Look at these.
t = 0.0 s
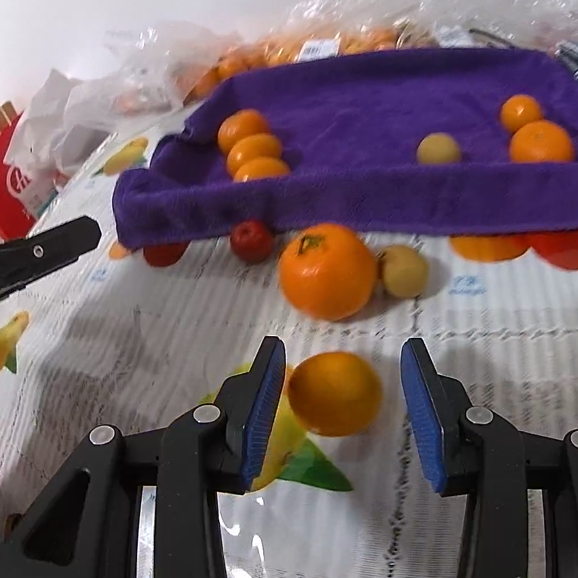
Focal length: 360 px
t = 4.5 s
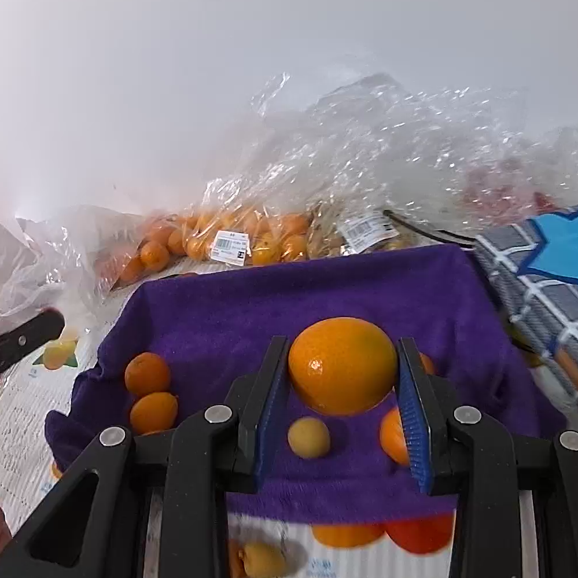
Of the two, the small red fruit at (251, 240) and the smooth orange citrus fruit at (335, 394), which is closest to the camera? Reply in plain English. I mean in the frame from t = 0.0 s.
Going with the smooth orange citrus fruit.
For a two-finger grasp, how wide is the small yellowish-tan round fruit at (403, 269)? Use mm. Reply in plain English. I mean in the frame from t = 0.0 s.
22 mm
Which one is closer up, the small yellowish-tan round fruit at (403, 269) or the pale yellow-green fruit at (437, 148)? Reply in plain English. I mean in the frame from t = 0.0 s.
Pretty sure it's the small yellowish-tan round fruit.
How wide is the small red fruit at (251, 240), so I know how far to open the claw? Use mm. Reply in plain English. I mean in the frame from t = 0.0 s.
roughly 25 mm
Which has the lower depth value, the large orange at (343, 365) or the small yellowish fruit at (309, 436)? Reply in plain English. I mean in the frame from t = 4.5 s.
Pretty sure it's the large orange.
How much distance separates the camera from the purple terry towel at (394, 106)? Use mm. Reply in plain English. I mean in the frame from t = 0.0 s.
Estimated at 282 mm.
